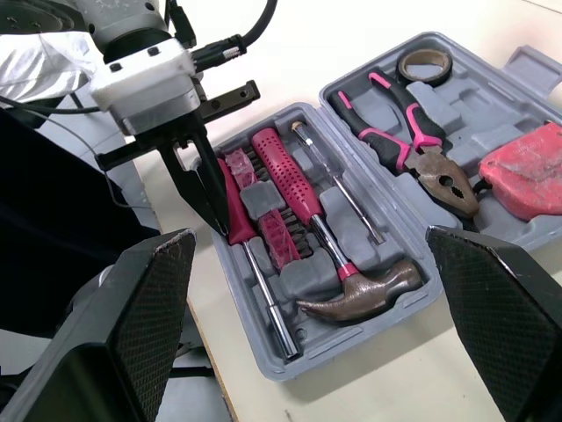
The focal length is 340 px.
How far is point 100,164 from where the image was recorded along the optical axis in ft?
0.763

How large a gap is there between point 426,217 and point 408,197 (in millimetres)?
19

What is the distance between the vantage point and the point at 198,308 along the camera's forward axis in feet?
0.813

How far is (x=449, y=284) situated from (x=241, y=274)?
164 millimetres

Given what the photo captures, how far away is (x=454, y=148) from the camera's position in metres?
0.241

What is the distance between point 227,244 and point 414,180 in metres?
0.139

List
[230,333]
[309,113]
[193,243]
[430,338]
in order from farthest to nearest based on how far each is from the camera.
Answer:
[309,113] > [230,333] > [430,338] > [193,243]

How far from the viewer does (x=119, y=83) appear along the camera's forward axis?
0.487 feet

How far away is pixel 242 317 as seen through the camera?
0.217 meters

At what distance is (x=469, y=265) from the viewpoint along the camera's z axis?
3.14 inches

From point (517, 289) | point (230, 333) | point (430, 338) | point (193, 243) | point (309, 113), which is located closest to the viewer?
point (517, 289)

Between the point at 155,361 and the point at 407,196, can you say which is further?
the point at 407,196

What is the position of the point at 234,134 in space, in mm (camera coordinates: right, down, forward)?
(-46, -74, 333)

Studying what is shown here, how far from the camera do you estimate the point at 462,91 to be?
0.872 ft

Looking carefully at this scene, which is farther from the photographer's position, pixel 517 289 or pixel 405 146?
pixel 405 146

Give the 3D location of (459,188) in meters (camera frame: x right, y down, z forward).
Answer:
(0.112, -0.014, 0.217)

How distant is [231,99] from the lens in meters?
0.240

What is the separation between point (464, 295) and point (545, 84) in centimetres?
22.7

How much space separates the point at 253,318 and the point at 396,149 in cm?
15.2

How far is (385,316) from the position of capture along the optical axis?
0.637ft

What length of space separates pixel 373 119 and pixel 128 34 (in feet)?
0.606

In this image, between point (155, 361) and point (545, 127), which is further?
point (545, 127)

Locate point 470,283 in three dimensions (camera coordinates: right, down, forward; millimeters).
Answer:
(44, 17, 80)
